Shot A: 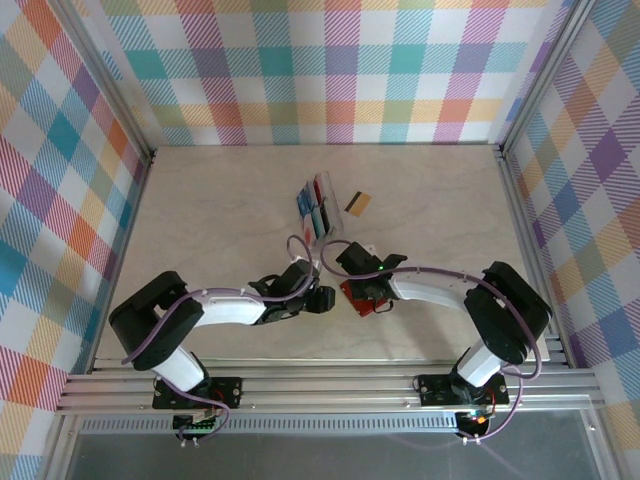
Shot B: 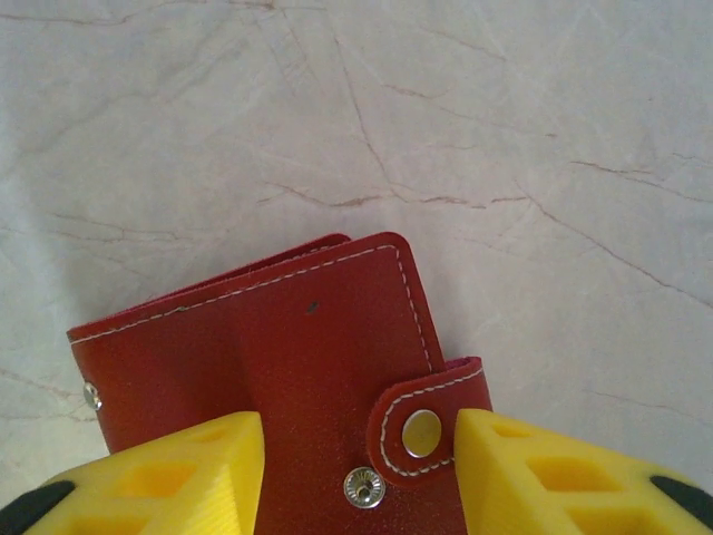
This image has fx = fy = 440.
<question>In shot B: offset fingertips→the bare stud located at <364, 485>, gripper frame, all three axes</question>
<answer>0.2 centimeters right; 1.2 centimeters down; 0.3 centimeters back</answer>
